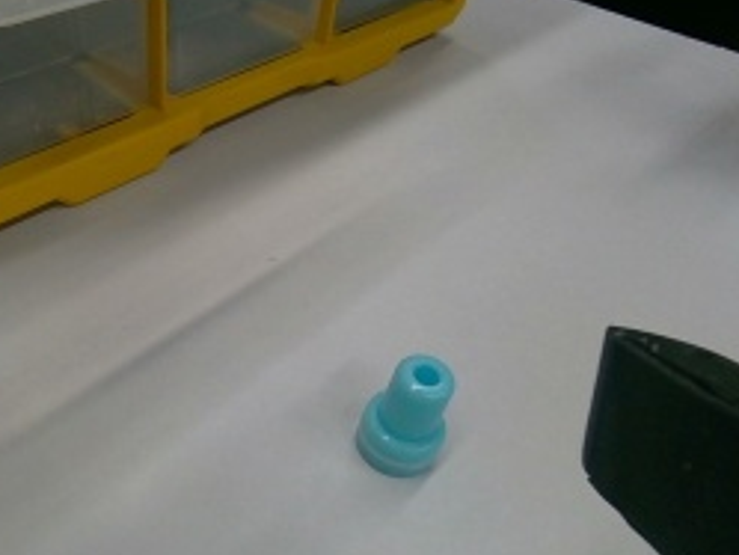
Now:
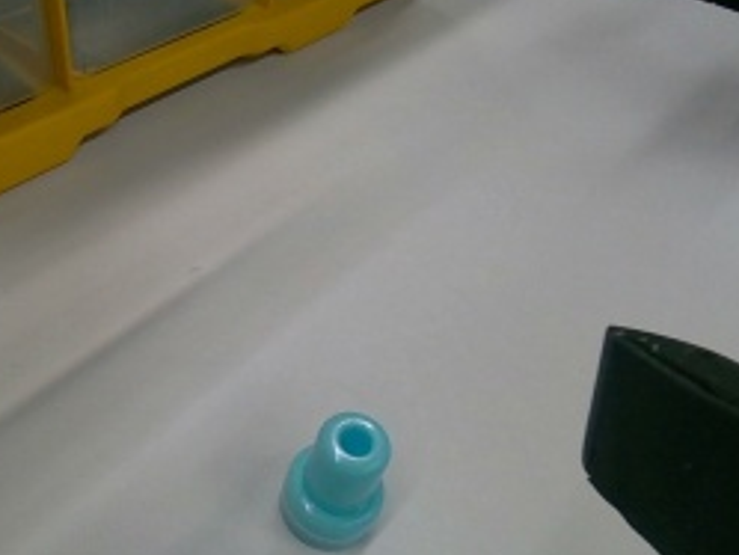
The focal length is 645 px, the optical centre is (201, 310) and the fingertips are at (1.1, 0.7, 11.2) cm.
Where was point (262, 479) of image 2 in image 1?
[339, 422]
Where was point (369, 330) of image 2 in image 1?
[424, 310]
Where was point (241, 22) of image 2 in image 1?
[302, 56]
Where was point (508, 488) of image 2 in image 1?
[550, 436]
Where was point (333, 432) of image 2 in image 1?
[407, 368]
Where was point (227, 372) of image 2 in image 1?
[304, 339]
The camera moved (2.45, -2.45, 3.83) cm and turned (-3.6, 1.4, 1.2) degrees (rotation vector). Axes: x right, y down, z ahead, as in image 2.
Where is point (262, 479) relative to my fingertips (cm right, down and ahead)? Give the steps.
In image 1: (339, 422)
Lens distortion: small
Corrected for the turn = (339, 422) rotated by (3.6, -1.4, -1.2) degrees = (323, 378)
Disparity in y = 378 - 479 = -101 px
Pixels from centre = 378 - 310 = 68 px
Depth = (focal length × move down - pixels from centre × move ahead) / disparity = (645 × (-2.45) - 68 × 3.83) / (-101) = (-1580.25 - 260.44) / (-101) = -1840.69 / (-101) = 18.2 cm
Right of the camera = (x - centre x) × depth / focal length = (262 - 201) × 18.2 / 645 = 1.7 cm
Down from the camera = (y - centre y) × depth / focal length = (479 - 310) × 18.2 / 645 = 4.8 cm
From the fingertips = (right, down, depth) - fingertips = (1.7, 4.8, 18.2) - (1.1, 0.7, 11.2) = (0.6, 4.1, 7.0) cm
Between the fingers? no
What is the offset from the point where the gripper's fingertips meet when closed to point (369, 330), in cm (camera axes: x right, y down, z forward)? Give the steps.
In image 1: (424, 310)
Lens distortion: small
Corrected for the turn = (424, 310) rotated by (3.6, -1.4, -1.2) degrees = (406, 265)
Disparity in y = 265 - 330 = -65 px
Pixels from centre = 265 - 310 = -45 px
Depth = (focal length × move down - pixels from centre × move ahead) / disparity = (645 × (-2.45) - (-45) × 3.83) / (-65) = (-1580.25 - (-172.35)) / (-65) = -1407.9 / (-65) = 21.7 cm
Right of the camera = (x - centre x) × depth / focal length = (369 - 201) × 21.7 / 645 = 5.7 cm
Down from the camera = (y - centre y) × depth / focal length = (330 - 310) × 21.7 / 645 = 0.7 cm
From the fingertips = (right, down, depth) - fingertips = (5.7, 0.7, 21.7) - (1.1, 0.7, 11.2) = (4.6, 0.0, 10.5) cm
Between the fingers? no
